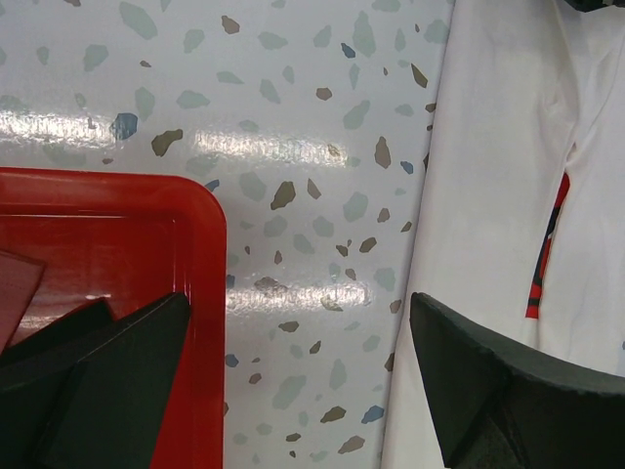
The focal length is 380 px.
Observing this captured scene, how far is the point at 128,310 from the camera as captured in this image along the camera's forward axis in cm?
21.0

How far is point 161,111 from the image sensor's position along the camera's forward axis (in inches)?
8.15

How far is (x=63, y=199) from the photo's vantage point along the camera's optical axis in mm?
133

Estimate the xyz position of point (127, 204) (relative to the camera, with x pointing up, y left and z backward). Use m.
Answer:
(0.012, 0.070, -0.139)

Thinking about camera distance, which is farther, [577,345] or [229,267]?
[577,345]

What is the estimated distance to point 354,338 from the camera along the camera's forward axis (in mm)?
266

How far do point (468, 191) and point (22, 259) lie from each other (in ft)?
0.911

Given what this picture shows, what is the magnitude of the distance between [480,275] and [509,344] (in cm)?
21.6

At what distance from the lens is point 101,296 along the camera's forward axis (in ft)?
0.669

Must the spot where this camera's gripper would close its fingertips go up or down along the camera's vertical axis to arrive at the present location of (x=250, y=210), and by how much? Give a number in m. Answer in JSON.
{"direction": "up", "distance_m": 0.041}

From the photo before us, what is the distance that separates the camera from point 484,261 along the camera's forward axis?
0.292 meters

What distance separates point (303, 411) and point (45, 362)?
207 millimetres

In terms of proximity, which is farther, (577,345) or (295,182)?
(577,345)

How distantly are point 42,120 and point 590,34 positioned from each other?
39.0cm

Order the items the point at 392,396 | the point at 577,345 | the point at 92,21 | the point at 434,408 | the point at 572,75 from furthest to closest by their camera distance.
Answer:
1. the point at 577,345
2. the point at 572,75
3. the point at 392,396
4. the point at 92,21
5. the point at 434,408

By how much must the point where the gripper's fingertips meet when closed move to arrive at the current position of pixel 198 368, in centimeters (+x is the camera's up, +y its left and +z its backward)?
(-2.8, 4.0, -0.3)

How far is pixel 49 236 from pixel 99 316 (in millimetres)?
48

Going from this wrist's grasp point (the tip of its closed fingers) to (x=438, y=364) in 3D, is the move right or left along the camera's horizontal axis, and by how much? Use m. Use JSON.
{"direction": "right", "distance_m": 0.044}

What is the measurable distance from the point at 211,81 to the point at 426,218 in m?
0.165

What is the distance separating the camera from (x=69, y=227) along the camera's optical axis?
0.640ft

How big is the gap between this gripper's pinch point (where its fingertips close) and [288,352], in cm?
11.5

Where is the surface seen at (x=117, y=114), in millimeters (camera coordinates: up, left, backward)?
(65, 107, -200)

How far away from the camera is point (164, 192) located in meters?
0.141

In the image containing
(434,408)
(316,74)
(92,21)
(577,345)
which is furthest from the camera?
(577,345)

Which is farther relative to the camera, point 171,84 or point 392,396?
point 392,396

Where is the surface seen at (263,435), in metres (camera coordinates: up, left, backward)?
(-0.131, 0.037, -0.251)

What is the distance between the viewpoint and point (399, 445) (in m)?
0.290
